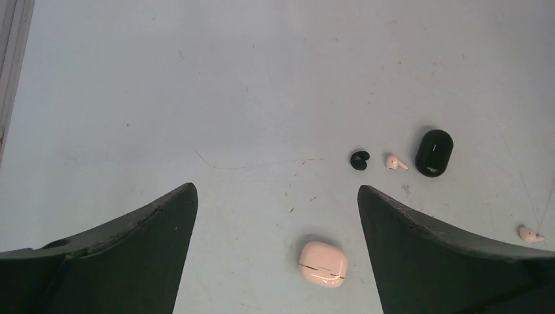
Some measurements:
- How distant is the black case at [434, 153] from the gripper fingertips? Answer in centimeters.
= 28.9
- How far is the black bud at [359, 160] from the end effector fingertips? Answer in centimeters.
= 23.7
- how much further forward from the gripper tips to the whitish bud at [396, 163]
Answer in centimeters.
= 14.3
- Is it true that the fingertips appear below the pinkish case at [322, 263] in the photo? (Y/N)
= N
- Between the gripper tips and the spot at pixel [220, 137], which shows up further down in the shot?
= the gripper tips
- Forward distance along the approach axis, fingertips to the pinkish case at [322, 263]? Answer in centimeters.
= 2.4
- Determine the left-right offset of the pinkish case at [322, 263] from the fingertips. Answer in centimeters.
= right: 5.0
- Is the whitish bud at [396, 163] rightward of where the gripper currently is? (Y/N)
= Y
